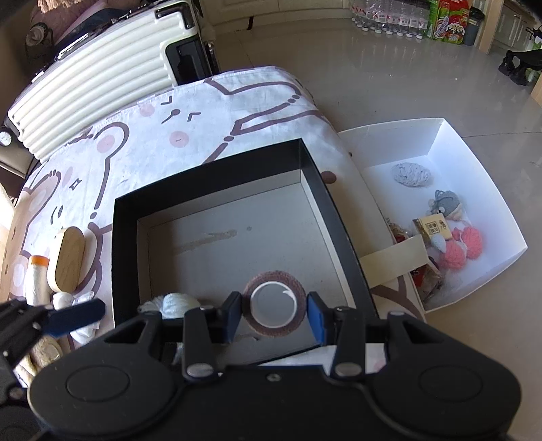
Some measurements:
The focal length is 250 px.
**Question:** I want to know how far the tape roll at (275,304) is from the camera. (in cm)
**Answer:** 13.4cm

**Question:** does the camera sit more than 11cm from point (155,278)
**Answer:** Yes

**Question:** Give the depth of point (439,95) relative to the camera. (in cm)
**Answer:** 62.4cm

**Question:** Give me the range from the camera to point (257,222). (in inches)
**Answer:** 10.5in

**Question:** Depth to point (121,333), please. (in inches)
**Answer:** 2.7in

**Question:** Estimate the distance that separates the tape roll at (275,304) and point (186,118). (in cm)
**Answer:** 35.9cm

